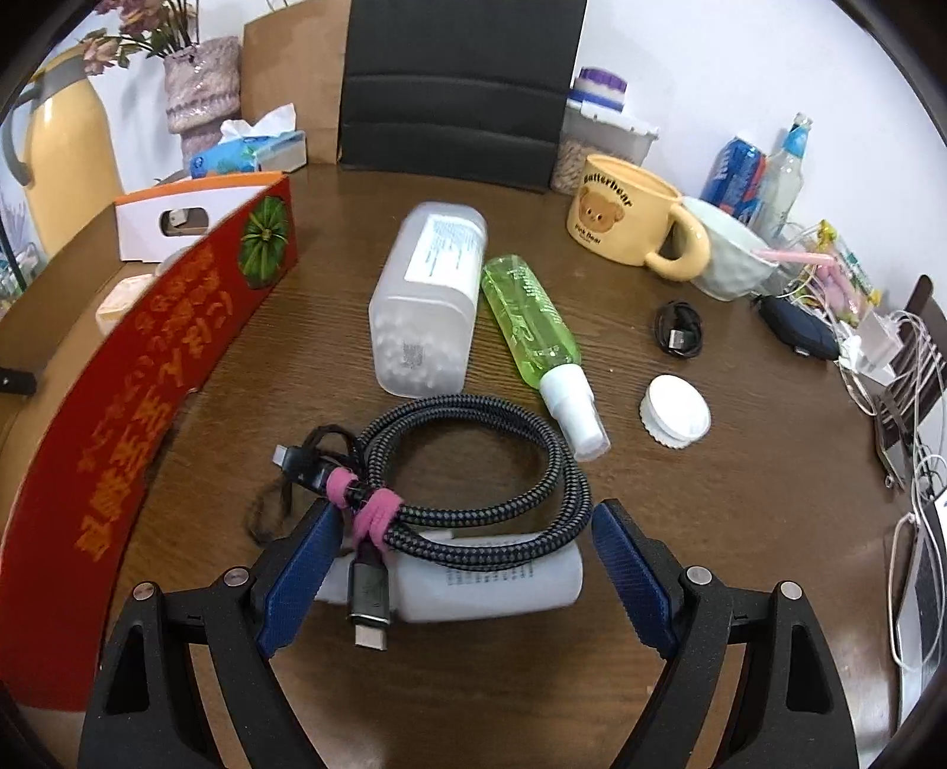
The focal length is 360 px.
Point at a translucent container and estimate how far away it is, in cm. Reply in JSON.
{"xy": [428, 301], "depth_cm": 11.9}
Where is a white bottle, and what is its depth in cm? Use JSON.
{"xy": [473, 582], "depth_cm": 10.2}
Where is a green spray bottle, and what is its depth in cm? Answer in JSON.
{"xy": [535, 330], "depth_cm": 17.3}
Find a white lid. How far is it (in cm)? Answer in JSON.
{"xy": [678, 410], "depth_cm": 16.7}
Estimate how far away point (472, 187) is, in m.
0.347
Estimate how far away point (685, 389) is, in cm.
17.5
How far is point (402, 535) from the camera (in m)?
0.106
